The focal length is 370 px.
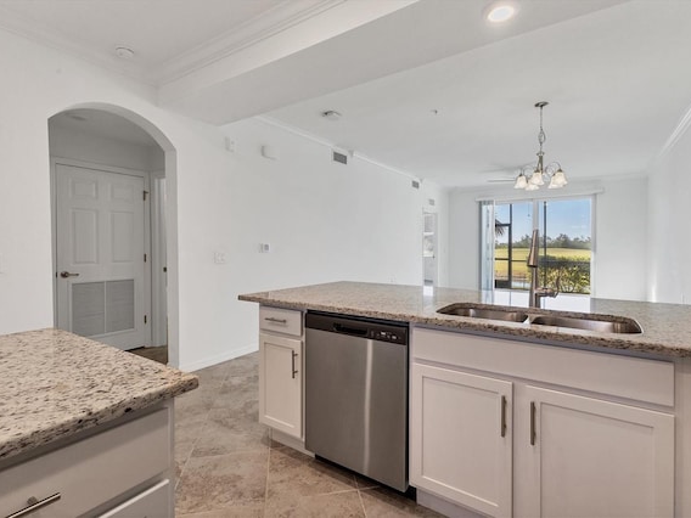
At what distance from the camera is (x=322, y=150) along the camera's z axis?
508cm

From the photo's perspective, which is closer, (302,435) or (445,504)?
(445,504)

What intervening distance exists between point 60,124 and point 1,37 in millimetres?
1578

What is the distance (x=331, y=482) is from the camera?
189 cm

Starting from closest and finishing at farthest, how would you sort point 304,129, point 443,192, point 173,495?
point 173,495
point 304,129
point 443,192

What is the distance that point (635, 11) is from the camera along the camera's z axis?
2.20 m

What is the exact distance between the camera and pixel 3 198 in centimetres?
237

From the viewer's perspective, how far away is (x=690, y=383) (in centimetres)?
111

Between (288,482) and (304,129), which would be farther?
(304,129)

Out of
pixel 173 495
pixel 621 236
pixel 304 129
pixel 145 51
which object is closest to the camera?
pixel 173 495

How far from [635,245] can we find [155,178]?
843cm

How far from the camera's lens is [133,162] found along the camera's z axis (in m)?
4.42

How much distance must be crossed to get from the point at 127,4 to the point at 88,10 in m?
0.28

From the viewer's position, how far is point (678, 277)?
4.32 m

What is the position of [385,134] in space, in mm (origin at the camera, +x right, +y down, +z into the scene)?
(514, -1598, 4723)

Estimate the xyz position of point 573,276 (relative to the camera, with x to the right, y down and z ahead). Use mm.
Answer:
(4935, 379, 7823)

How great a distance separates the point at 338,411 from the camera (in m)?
1.87

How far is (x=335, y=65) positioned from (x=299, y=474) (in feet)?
8.03

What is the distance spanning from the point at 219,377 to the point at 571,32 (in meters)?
3.80

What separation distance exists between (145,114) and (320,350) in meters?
2.55

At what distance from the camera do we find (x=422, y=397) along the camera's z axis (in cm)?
161

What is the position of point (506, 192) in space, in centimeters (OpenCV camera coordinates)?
(370, -152, 835)

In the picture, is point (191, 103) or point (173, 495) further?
point (191, 103)
